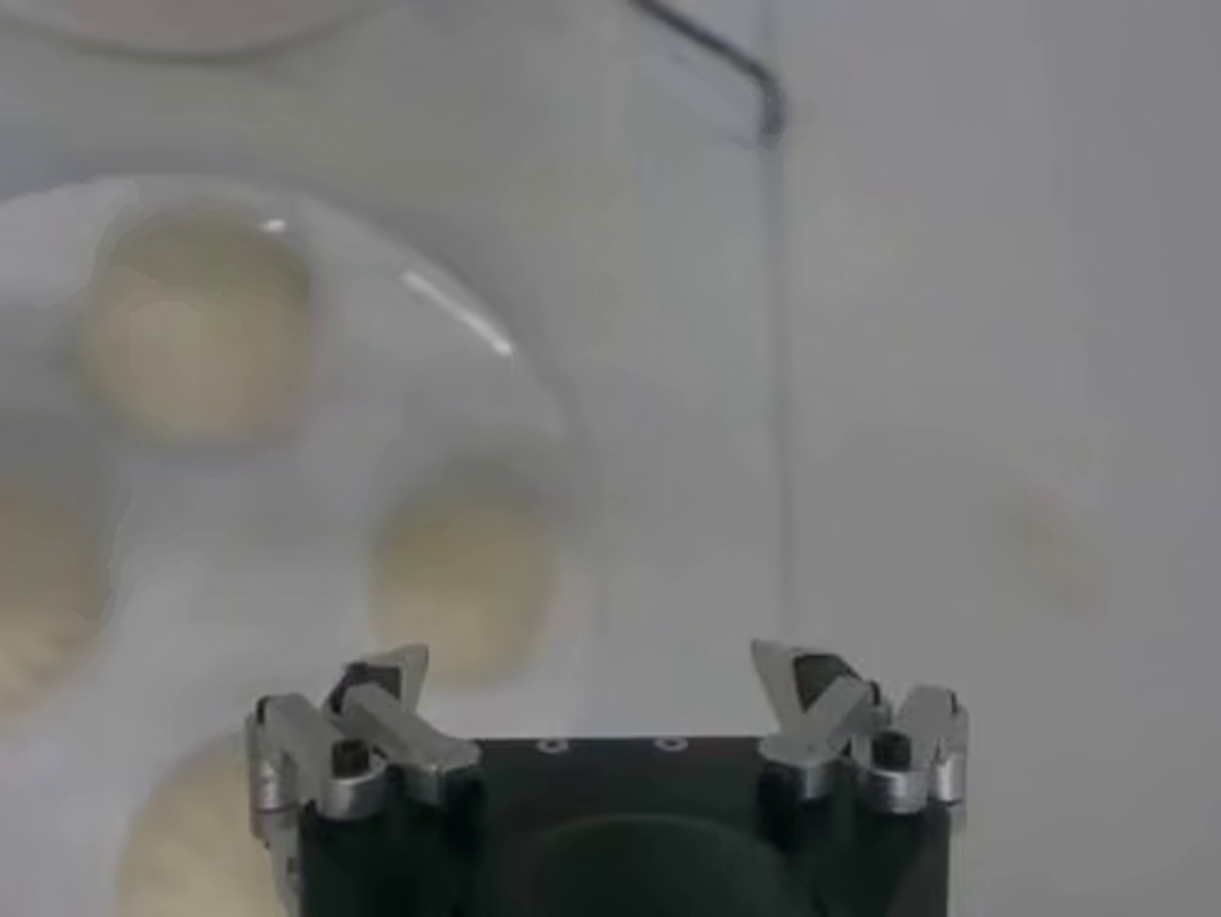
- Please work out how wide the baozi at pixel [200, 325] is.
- 0.086 meters
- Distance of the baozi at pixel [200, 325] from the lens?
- 0.335 meters
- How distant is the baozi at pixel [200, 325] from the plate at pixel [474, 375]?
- 0.133 meters
